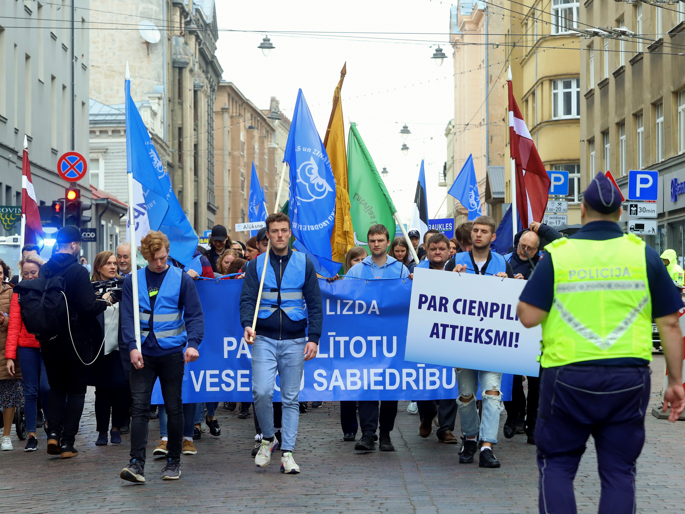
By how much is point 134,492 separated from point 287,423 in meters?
1.36

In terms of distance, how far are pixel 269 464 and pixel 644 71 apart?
2502cm

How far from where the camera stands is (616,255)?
496cm

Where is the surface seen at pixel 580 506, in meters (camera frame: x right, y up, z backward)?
(1.55, -1.62, -6.95)

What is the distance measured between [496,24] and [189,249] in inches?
2344

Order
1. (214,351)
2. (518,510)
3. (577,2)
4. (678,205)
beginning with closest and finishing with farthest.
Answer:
1. (518,510)
2. (214,351)
3. (678,205)
4. (577,2)

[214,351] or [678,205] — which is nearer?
[214,351]

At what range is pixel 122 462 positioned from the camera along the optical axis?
893cm

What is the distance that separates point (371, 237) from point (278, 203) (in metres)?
1.15

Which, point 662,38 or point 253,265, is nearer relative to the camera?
point 253,265

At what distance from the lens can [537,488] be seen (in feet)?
25.0

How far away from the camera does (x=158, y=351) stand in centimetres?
792

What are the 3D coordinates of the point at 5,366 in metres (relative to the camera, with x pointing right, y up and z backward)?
(-3.17, -1.03, -9.96)

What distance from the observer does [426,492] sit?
24.3 ft

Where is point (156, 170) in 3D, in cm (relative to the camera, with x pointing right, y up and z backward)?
(-161, 75, -923)

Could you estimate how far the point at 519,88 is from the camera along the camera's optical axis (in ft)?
164

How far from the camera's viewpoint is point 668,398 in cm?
506

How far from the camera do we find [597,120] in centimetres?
3661

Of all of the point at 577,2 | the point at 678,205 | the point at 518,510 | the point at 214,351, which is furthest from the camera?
the point at 577,2

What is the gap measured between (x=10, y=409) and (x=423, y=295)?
4122mm

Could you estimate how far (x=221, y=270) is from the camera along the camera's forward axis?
1267 centimetres

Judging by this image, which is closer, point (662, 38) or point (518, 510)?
point (518, 510)

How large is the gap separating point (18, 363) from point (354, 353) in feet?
10.5
